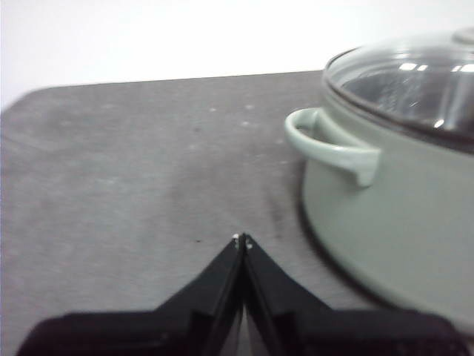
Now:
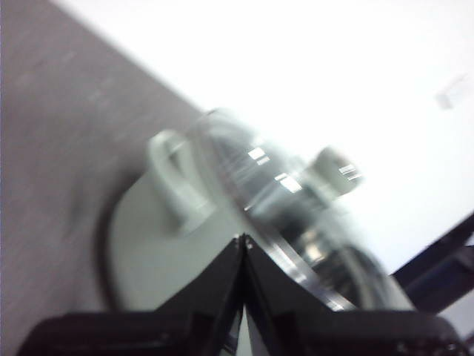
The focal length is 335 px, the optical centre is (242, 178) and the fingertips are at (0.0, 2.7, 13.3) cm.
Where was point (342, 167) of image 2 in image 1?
out of view
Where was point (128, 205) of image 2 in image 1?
[310, 191]
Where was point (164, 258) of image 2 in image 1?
[362, 219]
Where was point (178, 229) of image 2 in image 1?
[358, 186]
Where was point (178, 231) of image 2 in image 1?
[359, 188]
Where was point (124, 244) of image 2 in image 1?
[324, 223]
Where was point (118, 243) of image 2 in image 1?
[319, 224]
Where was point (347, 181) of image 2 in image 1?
out of view
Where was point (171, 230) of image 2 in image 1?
[354, 190]
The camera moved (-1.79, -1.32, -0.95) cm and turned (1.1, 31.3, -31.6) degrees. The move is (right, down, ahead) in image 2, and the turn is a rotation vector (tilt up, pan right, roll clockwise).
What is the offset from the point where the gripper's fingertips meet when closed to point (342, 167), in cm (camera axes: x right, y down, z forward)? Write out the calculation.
In image 1: out of view, so can't triangulate
Depth by eye ≈ 27.8 cm
Right of the camera = (x - centre x) · depth / focal length = (342 - 242) · 27.8 / 335 = 8.3 cm
Down from the camera = (y - centre y) · depth / focal length = (167 - 178) · 27.8 / 335 = -0.9 cm
From the fingertips = (right, down, depth) - fingertips = (8.3, -0.9, 27.8) - (0.0, 2.7, 13.3) = (8.3, -3.6, 14.5) cm
Between the fingers? no
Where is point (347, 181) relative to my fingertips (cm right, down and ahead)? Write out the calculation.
In image 1: out of view, so can't triangulate
Depth by eye ≈ 27.9 cm
Right of the camera = (x - centre x) · depth / focal length = (347 - 242) · 27.9 / 335 = 8.7 cm
Down from the camera = (y - centre y) · depth / focal length = (181 - 178) · 27.9 / 335 = 0.2 cm
From the fingertips = (right, down, depth) - fingertips = (8.7, 0.2, 27.9) - (0.0, 2.7, 13.3) = (8.7, -2.5, 14.6) cm
Between the fingers? no
